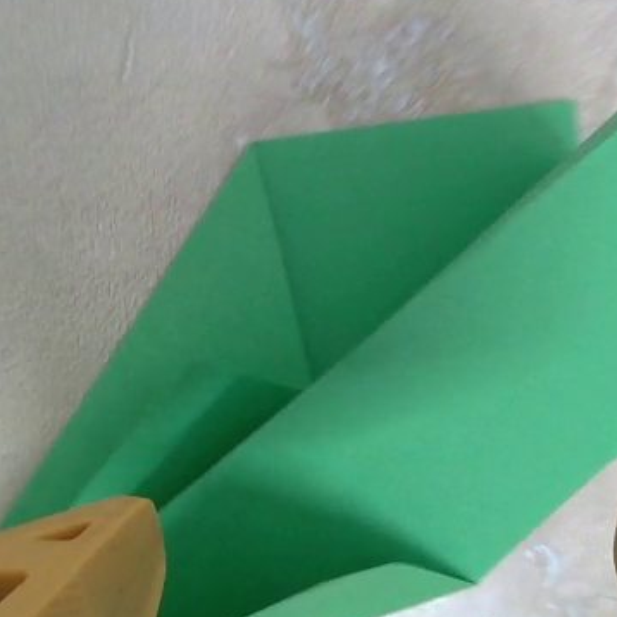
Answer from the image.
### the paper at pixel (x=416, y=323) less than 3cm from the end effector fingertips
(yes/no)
No

